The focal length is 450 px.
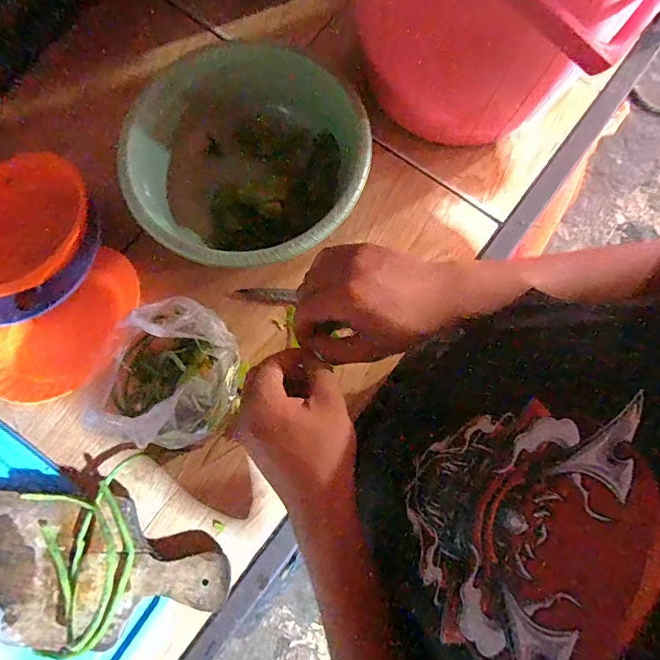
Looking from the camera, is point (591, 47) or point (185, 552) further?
point (185, 552)

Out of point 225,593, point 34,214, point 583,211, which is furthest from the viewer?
point 583,211

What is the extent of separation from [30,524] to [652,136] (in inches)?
78.64

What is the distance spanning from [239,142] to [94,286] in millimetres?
284

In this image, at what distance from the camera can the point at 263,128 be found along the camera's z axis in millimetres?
626

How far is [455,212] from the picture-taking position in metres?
0.63

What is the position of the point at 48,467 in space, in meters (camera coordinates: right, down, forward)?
(-0.351, 0.170, 0.567)

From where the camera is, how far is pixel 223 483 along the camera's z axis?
0.58m

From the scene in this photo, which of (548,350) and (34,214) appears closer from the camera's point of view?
(548,350)

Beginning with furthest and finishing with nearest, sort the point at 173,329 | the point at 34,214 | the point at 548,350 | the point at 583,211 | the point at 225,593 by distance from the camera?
the point at 583,211 > the point at 34,214 > the point at 225,593 > the point at 173,329 > the point at 548,350

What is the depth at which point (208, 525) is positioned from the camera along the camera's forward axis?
1.848ft

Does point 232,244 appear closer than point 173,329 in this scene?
No

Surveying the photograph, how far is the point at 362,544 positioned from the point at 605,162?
1.66m

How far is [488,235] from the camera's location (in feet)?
2.06

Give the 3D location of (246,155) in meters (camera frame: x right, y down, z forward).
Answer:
(-0.119, -0.251, 0.635)

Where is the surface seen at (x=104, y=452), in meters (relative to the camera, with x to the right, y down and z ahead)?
(-0.292, 0.157, 0.589)

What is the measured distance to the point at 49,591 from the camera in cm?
53.2

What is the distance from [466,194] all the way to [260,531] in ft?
1.71

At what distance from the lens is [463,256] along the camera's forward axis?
2.088 ft

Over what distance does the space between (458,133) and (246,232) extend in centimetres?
32.6

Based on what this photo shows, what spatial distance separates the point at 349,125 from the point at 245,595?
23.07 inches

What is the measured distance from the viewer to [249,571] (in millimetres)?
554

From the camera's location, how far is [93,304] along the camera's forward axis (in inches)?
22.89
